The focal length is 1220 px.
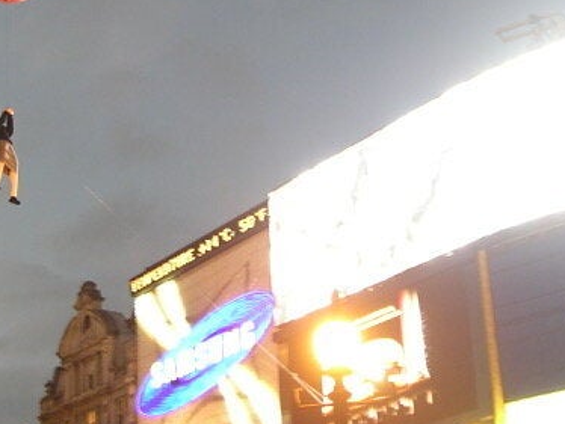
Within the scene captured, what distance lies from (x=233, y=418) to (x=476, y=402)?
12172 mm

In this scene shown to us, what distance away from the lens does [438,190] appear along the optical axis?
33.2 m

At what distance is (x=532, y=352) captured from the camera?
28736 millimetres

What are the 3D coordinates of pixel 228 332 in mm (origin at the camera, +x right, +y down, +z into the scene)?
(-1815, 4078, 41339)

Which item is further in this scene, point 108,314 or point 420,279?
point 108,314

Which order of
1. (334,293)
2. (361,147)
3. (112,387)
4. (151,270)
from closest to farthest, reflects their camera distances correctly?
(334,293), (361,147), (151,270), (112,387)

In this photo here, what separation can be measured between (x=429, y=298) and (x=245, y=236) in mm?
10770

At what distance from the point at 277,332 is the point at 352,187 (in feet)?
17.3

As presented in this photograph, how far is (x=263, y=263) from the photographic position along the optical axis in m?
40.4

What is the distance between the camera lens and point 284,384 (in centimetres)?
3777

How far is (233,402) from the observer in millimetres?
40336

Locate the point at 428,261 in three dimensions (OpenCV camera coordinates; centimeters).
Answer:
(388, 132, 3272)

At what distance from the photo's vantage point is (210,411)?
41.5 m

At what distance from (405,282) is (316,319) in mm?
3946

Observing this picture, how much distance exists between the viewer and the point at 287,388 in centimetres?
3755

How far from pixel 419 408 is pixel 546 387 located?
4.66 meters

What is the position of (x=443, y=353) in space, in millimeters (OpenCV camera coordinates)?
(4094, 3613, 31439)

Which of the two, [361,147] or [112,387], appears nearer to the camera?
[361,147]

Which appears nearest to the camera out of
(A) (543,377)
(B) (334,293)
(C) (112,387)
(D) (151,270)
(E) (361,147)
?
(B) (334,293)

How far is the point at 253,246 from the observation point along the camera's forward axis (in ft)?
135

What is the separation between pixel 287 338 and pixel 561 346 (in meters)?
11.5

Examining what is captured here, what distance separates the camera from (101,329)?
2407 inches

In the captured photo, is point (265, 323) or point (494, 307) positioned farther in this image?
point (265, 323)
